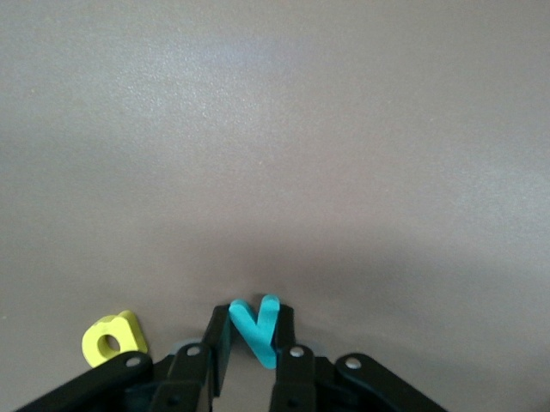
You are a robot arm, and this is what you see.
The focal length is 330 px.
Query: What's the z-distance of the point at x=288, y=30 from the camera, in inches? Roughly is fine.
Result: 6 in
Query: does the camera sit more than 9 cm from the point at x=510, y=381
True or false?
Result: True
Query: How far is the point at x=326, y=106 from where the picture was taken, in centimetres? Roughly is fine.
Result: 15 cm
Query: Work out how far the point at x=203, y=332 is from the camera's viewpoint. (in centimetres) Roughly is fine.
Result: 16 cm
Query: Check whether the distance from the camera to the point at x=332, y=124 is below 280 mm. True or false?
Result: True
